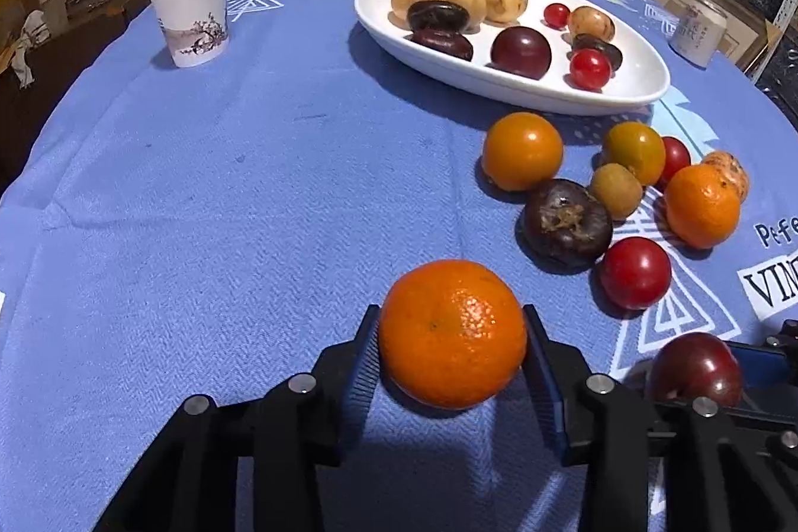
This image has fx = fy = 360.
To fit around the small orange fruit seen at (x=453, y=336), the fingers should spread 4.2 cm.
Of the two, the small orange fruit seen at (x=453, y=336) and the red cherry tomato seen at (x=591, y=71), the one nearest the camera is the small orange fruit.
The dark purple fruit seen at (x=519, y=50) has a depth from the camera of 20.0 cm.
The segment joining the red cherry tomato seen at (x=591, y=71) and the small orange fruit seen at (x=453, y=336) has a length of 21.0 cm.
